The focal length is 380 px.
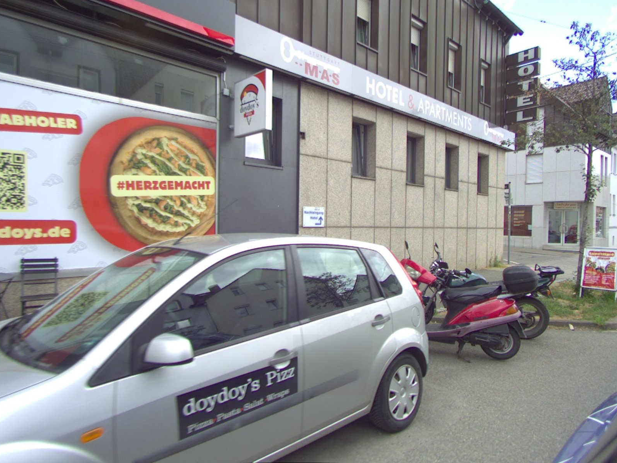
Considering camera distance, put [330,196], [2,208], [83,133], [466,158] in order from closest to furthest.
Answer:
[2,208] < [83,133] < [330,196] < [466,158]

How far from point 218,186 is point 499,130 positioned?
1083cm

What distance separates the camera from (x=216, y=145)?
648 cm

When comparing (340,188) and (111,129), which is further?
(340,188)

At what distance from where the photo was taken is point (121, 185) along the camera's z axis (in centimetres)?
548

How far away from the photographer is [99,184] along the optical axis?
5283 mm

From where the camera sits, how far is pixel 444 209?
11.5 m

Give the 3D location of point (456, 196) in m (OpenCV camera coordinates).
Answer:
(4.54, -1.04, 11.93)

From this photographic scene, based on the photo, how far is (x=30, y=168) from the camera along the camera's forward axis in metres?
4.74

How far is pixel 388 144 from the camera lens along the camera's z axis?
9.58 meters

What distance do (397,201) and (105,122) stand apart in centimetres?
697

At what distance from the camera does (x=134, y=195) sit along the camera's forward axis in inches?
220

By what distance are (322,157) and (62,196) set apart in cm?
486

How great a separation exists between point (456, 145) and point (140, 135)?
975 cm

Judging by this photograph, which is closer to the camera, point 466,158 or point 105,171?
point 105,171

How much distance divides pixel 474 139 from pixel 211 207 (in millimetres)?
9659

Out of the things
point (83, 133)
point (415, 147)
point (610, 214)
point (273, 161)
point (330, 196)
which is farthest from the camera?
point (610, 214)

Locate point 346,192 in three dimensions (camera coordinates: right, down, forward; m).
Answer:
(0.85, -0.84, 8.59)

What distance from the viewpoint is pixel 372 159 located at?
30.7 ft

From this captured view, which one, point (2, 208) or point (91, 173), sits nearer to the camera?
point (2, 208)

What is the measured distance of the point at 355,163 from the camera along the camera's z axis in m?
9.68

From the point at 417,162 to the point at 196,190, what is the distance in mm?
6859

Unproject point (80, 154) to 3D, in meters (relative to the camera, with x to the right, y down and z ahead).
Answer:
(-3.12, -1.00, 5.09)
